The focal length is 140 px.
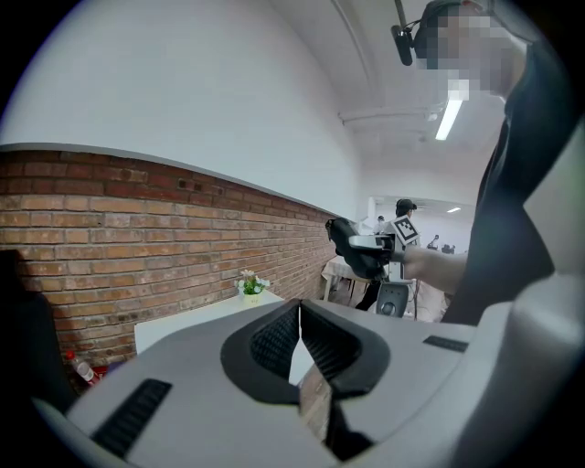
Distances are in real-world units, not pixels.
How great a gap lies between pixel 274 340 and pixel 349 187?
2487 millimetres

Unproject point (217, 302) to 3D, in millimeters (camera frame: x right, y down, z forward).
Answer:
(-460, 411, 710)

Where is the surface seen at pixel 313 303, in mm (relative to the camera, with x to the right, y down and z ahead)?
(14, 54, 98)

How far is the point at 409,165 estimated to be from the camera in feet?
7.817

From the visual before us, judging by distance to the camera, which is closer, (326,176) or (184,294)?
(184,294)

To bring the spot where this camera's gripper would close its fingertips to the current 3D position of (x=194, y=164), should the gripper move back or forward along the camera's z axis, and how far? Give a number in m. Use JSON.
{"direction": "forward", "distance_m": 0.315}

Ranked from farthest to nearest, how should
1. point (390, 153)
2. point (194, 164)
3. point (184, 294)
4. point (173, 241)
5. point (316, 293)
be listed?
point (390, 153) → point (316, 293) → point (184, 294) → point (173, 241) → point (194, 164)

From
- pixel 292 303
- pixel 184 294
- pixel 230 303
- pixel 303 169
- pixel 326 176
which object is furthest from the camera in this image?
pixel 326 176

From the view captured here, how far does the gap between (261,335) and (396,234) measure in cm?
32.9

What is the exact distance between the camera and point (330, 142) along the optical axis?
1401mm

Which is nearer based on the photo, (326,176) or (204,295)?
(204,295)

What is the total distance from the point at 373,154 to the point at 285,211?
3132mm

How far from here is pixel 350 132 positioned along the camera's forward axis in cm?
208.3

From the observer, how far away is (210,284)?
67.6 centimetres

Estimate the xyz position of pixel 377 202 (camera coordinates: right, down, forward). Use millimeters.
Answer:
(2465, -907, 3686)

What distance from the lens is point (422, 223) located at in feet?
9.737

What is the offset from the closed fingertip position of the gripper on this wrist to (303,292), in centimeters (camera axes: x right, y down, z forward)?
(10.7, 67.1, 150.5)

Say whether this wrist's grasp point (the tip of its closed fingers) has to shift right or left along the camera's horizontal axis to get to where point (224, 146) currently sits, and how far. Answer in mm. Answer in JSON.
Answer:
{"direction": "left", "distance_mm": 312}

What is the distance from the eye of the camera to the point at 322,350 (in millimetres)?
77

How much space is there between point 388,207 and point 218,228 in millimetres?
4292

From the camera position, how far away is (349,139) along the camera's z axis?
2041 mm

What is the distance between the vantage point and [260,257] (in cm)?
97.8

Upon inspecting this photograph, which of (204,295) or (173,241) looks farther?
(204,295)

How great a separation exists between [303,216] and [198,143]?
3.613 ft

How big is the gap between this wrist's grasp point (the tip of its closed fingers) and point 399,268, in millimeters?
276

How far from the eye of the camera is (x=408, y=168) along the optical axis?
7.923ft

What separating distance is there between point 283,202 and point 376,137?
2746 mm
